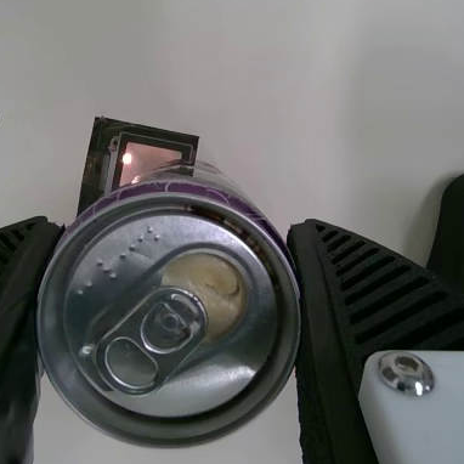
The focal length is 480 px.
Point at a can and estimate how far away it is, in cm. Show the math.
Location: (169, 318)
Edges: (56, 389), (280, 239)
Size in the image = √((280 - 56)² + (389 - 239)²) = 270 px
Physical size ≈ 5.8 cm
Distance = focal length × physical size / size in the image = 480 × 5.8 / 270 = 10.3 cm
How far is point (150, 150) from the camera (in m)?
0.265
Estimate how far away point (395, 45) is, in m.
0.258
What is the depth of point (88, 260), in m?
0.102
